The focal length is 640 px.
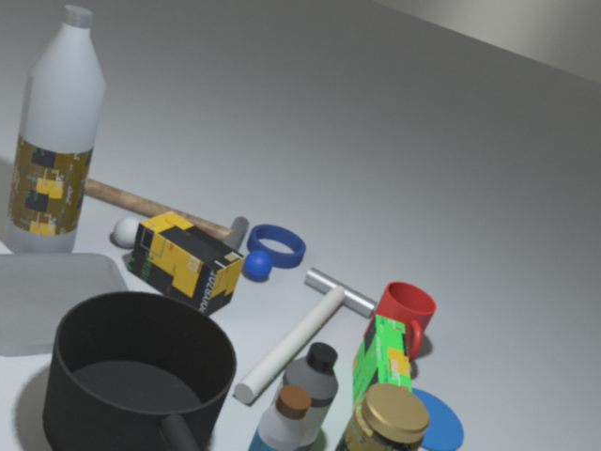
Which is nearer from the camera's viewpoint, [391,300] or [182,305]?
[182,305]

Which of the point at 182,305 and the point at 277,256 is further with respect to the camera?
the point at 277,256

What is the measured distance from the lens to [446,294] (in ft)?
3.603

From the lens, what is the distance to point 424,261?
1.184 meters

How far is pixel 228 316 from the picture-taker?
2.760ft

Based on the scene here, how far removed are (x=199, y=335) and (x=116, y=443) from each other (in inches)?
6.26

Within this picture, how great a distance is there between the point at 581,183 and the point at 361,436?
176.7cm

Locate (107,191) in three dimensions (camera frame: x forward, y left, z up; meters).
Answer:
(0.978, 0.296, 0.053)

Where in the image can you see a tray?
(35, 296)

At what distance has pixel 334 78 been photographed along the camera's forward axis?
2.232m

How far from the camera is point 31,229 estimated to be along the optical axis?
2.578ft

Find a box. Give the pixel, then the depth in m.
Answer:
(185,262), 0.801 m

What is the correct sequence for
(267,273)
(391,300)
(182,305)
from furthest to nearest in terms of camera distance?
(267,273)
(391,300)
(182,305)

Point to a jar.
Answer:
(386, 421)

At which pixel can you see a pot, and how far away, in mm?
(137, 373), 691 mm

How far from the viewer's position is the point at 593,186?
2087 millimetres

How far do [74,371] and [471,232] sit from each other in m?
0.952

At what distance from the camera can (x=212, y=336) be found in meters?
0.664

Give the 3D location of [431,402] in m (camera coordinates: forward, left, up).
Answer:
(0.818, -0.166, -0.224)

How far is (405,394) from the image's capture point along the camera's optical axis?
0.572 meters

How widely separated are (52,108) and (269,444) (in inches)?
17.19
